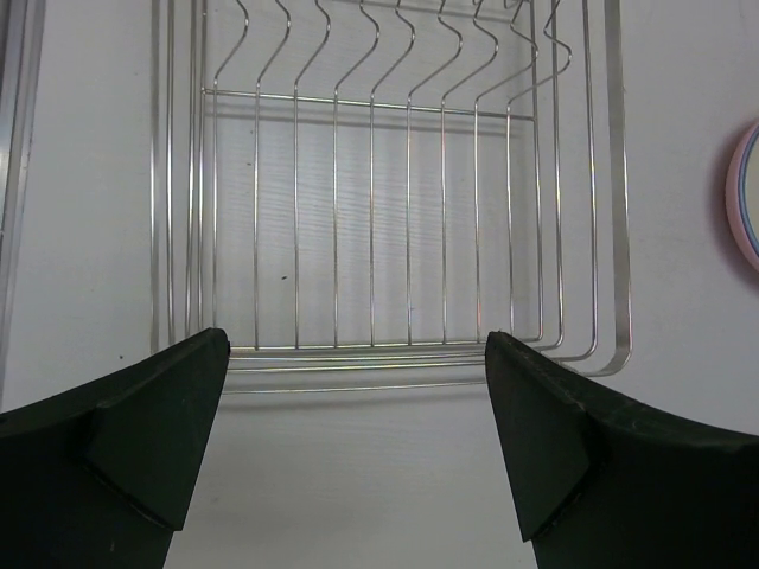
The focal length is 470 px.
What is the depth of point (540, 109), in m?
0.431
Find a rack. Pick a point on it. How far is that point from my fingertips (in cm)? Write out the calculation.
Where the fingertips would meet: pixel (353, 341), depth ≈ 14.9 cm
Rack: pixel (388, 180), depth ≈ 39.8 cm
Forward = object depth - fingertip depth = 39.8 - 14.9 = 24.9 cm
Right of the fingertips ≈ 2.1 cm
Down from the fingertips ≈ -10.9 cm
Straight-line distance = √(forward² + right² + down²) = √(24.9² + 2.1² + (-10.9)²) = 27.3 cm
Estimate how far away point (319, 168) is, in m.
0.387
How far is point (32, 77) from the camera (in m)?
0.349
